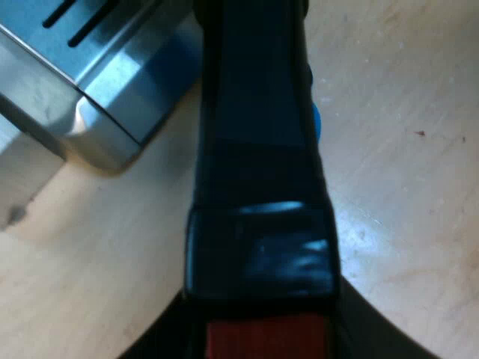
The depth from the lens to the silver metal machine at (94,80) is 20.2 cm.
